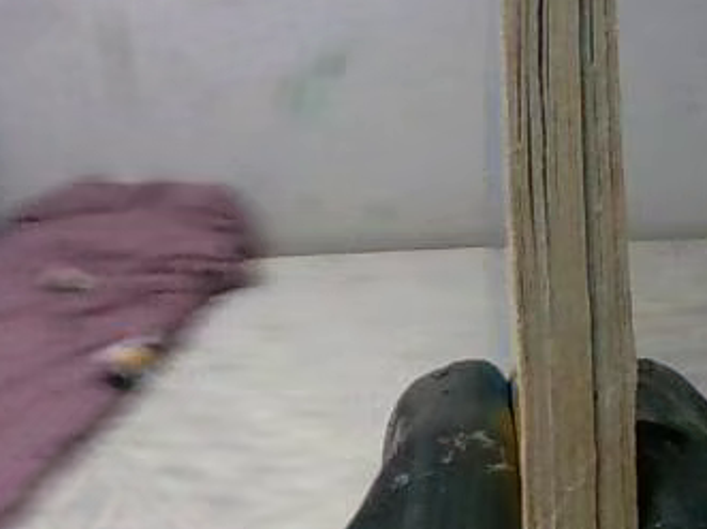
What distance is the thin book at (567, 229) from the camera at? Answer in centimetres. 6.6 centimetres.
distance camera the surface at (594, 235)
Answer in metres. 0.066 metres.
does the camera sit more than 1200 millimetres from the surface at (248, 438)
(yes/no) No.
